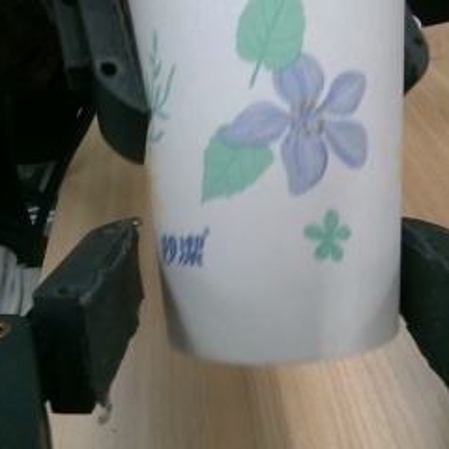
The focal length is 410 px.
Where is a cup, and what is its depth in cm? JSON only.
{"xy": [274, 72], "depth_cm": 6.7}
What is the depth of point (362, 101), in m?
0.071
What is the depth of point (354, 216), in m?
0.073
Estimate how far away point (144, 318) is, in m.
0.259
